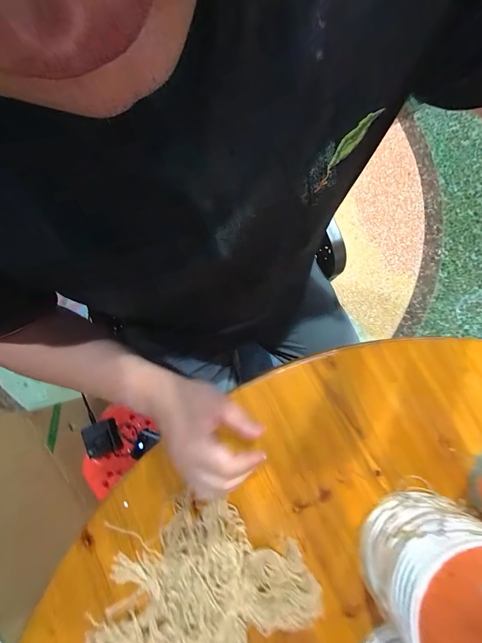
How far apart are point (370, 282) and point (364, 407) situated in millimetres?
961

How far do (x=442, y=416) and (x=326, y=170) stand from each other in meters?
0.398

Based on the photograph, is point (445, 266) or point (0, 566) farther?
point (445, 266)

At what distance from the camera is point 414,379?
398 mm

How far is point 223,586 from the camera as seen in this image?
333 mm

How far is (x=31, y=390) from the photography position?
113.5 cm

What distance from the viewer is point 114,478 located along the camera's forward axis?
25.23 inches

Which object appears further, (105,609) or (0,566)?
(0,566)

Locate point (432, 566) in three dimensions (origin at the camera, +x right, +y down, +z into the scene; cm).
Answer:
(20.3, 26.0, 27.0)

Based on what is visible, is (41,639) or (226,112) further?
(41,639)

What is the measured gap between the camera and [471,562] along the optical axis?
0.833ft

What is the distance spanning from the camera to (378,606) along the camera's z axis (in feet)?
1.136

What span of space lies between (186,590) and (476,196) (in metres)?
1.812

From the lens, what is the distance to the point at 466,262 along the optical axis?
1200mm

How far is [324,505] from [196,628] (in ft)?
0.730

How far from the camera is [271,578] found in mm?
349

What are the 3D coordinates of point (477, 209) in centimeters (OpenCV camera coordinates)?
(115.0, -54.3, 124.1)

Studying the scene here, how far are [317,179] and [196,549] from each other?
46.8 centimetres

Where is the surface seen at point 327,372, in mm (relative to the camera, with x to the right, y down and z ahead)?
(136, 80, 399)

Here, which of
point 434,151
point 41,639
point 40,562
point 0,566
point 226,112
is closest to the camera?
point 226,112

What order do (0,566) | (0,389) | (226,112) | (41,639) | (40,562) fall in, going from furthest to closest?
(0,389)
(40,562)
(0,566)
(41,639)
(226,112)

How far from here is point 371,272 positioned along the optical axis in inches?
47.18

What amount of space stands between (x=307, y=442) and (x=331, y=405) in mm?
68
